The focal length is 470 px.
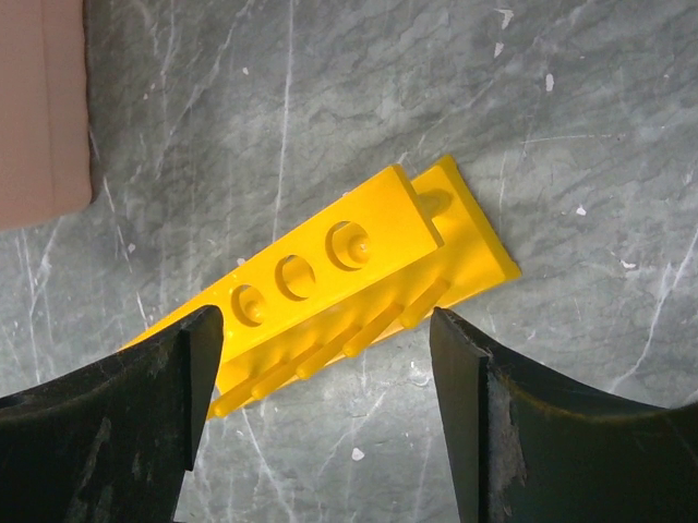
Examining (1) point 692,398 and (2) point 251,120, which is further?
(2) point 251,120

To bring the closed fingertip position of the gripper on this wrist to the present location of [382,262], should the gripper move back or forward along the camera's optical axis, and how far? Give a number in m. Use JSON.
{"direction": "forward", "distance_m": 0.048}

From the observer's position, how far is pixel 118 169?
0.378 m

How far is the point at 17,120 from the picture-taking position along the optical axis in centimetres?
31.9

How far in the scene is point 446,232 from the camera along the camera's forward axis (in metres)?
0.265

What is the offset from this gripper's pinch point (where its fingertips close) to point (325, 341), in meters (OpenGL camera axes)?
(-0.007, -0.030, -0.138)

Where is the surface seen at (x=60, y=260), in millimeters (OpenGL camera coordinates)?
(-268, 0, -432)

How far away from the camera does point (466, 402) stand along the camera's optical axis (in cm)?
10.4

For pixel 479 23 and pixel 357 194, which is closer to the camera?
pixel 357 194

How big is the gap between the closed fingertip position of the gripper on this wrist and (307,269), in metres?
0.072

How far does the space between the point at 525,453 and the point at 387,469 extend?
279mm

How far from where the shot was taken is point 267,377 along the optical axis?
30.1 centimetres

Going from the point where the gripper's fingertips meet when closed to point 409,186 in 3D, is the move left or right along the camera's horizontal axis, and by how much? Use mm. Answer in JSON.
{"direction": "right", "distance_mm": 32}

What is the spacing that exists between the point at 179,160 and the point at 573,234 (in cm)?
27.1

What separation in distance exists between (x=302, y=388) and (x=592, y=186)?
8.98 inches

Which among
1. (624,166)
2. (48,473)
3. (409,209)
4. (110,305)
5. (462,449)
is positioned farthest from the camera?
(110,305)

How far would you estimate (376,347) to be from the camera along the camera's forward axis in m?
0.311

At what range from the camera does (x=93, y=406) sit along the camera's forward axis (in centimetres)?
7.4

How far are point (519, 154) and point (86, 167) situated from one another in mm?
332

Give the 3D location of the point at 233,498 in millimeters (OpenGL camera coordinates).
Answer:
(-97, -200, -396)

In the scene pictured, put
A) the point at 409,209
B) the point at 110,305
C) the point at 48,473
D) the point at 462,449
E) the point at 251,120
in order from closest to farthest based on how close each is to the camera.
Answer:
the point at 48,473, the point at 462,449, the point at 409,209, the point at 251,120, the point at 110,305

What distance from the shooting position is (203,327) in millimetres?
129

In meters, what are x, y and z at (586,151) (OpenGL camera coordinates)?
(0.120, 0.055, -0.239)

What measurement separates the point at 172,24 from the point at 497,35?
0.224 meters

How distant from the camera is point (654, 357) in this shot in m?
0.244

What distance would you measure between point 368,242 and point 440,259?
81mm

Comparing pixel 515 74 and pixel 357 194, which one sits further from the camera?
pixel 515 74
